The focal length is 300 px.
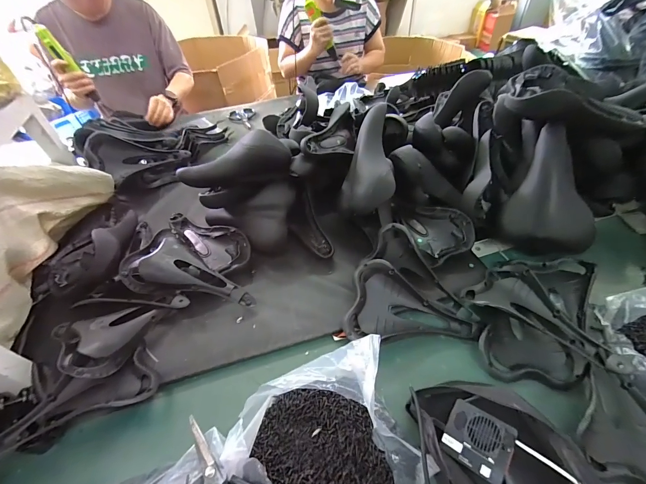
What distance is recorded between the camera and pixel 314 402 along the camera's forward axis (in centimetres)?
47.3

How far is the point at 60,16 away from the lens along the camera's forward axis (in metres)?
1.11

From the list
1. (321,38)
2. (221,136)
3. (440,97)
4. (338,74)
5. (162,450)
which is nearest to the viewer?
(162,450)

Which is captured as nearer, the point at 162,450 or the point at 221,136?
the point at 162,450

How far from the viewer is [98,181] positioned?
0.73 metres

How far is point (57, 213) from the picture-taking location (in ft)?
2.19

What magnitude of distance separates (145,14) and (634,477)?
176.5cm

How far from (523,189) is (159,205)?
2.934ft

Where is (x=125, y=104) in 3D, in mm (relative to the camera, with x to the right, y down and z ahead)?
(-823, -576, 1267)

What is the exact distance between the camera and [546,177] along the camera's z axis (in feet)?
1.95

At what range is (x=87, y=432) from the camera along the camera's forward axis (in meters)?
0.48

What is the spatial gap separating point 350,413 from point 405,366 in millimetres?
125

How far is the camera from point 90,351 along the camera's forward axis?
484 millimetres

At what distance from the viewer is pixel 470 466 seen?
389mm

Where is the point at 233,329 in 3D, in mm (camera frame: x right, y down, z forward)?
(-165, 163, 561)

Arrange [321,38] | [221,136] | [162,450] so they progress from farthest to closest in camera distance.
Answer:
1. [321,38]
2. [221,136]
3. [162,450]

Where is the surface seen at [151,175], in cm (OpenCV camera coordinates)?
(-52.1, -20.4, 92.1)

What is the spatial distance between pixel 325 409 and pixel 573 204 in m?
0.60

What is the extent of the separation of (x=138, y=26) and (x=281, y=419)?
4.727 ft

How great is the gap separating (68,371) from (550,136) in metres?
0.96

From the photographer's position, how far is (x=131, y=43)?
116.1 centimetres

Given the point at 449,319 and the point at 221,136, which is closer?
the point at 449,319
